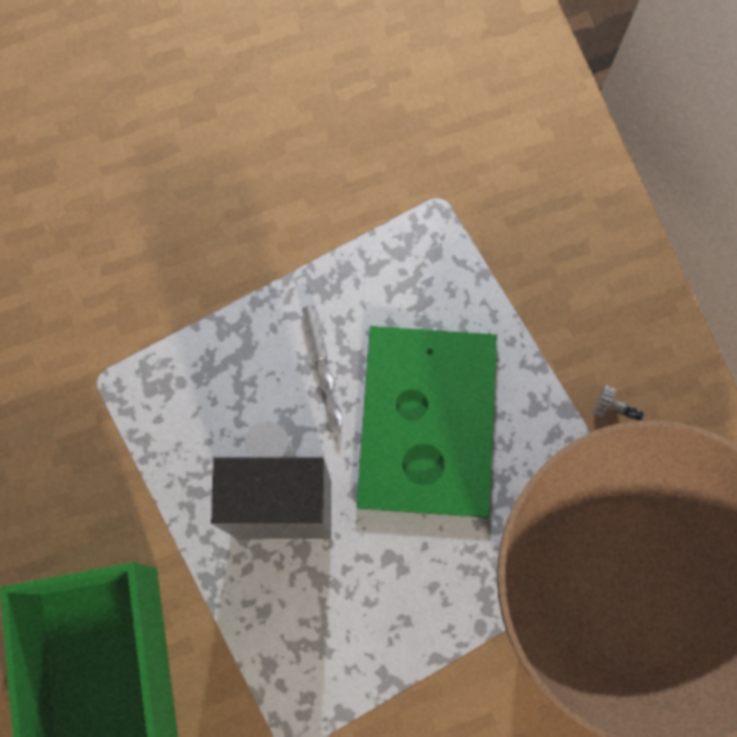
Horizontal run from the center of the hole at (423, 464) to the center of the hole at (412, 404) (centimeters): 3.7
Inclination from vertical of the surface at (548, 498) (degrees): 29
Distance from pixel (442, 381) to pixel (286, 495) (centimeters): 15.1
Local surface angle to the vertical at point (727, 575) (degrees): 38
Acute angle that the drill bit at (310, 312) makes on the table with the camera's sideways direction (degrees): 76
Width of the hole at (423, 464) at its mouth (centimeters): 2.5
